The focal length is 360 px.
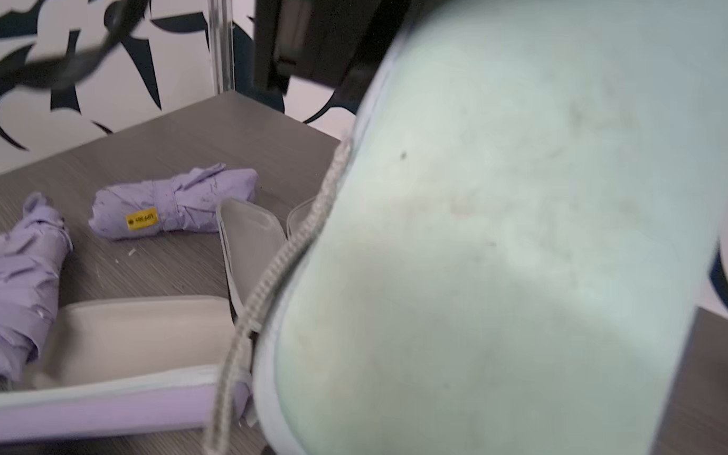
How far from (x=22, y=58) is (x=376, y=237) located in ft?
1.98

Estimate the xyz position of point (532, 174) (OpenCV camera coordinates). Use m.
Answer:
(0.031, -0.009, 0.076)

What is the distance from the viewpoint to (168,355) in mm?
257

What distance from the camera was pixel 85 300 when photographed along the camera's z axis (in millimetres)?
282

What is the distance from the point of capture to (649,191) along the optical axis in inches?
3.14

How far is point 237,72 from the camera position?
0.69 metres

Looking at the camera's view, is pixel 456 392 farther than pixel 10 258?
No

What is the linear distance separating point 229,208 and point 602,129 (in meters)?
0.33

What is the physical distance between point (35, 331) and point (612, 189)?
0.32 metres

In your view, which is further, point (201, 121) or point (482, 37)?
point (201, 121)

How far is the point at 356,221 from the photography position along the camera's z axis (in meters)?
0.07

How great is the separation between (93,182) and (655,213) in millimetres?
523

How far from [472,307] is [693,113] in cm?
5.8

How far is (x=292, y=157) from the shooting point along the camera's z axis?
1.775 feet

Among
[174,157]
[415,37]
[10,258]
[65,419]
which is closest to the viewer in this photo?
[415,37]

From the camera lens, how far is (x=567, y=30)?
82 mm

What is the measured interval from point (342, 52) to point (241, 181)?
308 millimetres

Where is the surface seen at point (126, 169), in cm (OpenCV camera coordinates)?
(-32.5, -7.5, 44.1)

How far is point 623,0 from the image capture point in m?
0.09

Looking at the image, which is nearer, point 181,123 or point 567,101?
point 567,101

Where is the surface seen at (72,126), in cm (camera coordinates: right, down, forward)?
(-45.0, -14.8, 48.7)

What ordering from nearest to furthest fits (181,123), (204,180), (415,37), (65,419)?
(415,37)
(65,419)
(204,180)
(181,123)

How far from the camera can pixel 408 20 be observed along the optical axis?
0.09 meters
